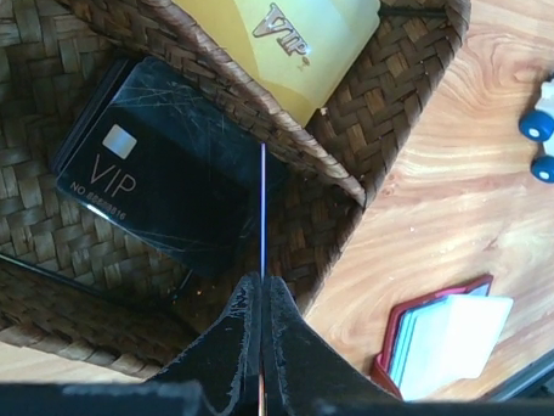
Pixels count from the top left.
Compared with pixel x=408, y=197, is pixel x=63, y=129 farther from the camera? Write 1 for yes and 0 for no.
0

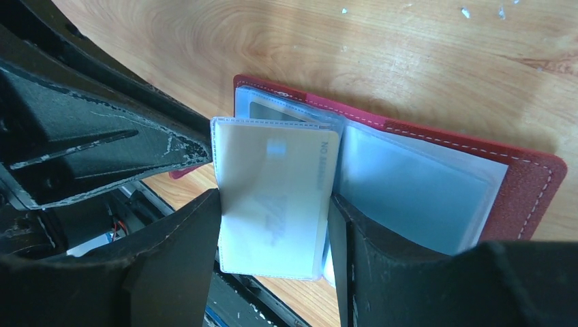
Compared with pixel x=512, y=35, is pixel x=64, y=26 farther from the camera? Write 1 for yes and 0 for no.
1

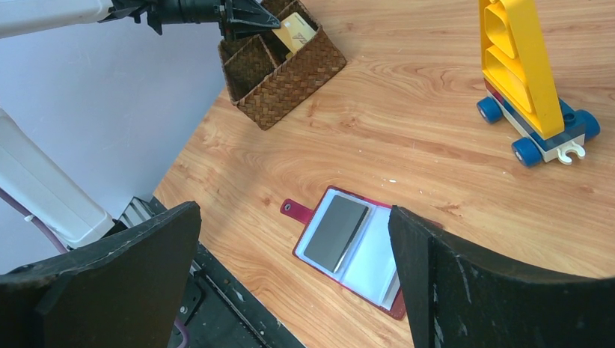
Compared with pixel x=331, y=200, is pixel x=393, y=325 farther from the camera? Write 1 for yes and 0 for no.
0

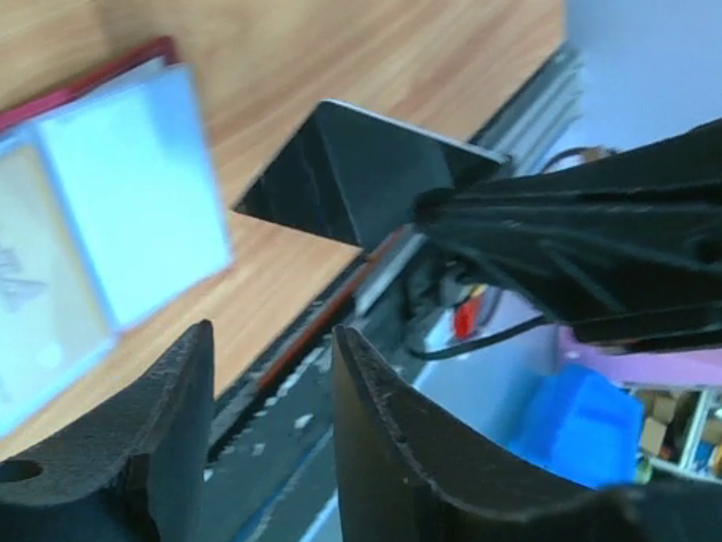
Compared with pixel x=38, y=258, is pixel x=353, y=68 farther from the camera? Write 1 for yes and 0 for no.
1

